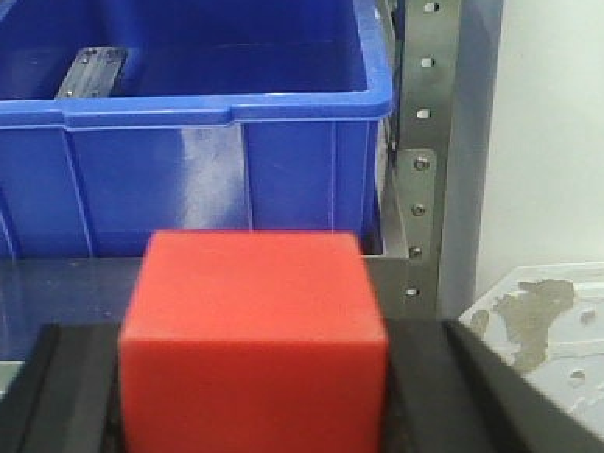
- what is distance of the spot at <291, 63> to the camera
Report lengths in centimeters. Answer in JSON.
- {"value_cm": 89.9}
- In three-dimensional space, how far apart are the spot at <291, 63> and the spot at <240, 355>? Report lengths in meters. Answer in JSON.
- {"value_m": 0.834}
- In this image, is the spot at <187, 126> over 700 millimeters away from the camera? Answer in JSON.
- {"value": false}
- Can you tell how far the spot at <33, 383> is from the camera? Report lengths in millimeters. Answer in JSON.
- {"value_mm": 96}
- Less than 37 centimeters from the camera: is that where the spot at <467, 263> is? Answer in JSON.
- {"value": false}
